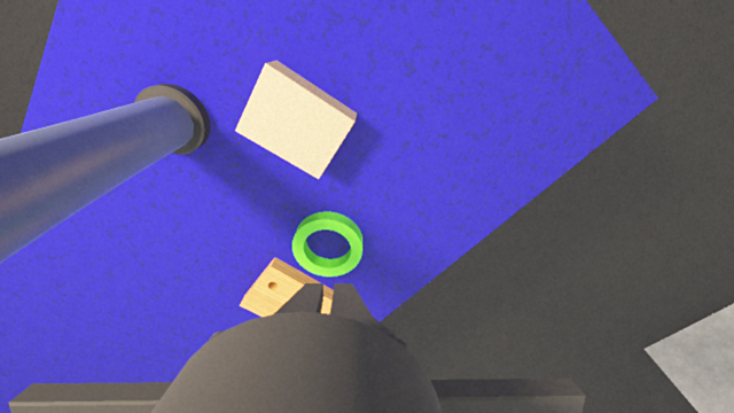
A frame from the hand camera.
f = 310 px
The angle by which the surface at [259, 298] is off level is 0°.
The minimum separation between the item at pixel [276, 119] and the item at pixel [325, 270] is 7.6 centimeters.
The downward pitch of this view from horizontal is 61°.
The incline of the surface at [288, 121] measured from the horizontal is 0°.
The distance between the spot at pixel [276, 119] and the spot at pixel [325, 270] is 25.4 centimeters.
